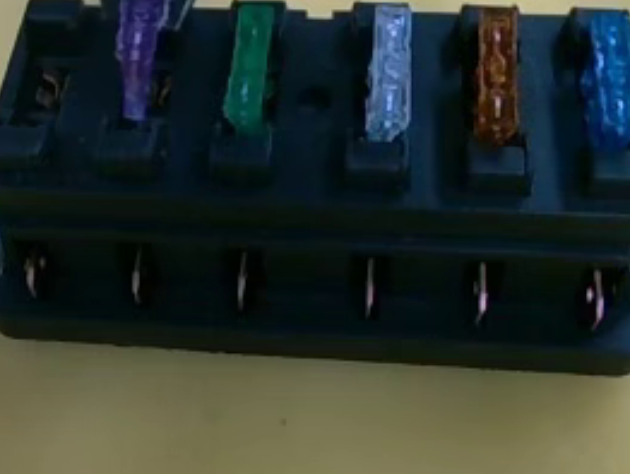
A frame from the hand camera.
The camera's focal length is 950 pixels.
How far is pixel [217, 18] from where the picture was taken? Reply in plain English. Roughly 13.5 cm from the viewpoint.
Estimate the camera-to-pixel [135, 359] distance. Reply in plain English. 13.9 cm or so.
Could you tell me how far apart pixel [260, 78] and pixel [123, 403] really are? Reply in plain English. Just about 5.0 cm.
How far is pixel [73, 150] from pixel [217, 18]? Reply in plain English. It's about 2.9 cm.
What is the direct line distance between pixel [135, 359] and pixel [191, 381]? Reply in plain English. roughly 0.9 cm
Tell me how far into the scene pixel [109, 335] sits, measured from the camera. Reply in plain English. I'd say 13.6 cm.
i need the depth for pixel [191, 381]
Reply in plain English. The camera is 13.7 cm from pixel [191, 381].
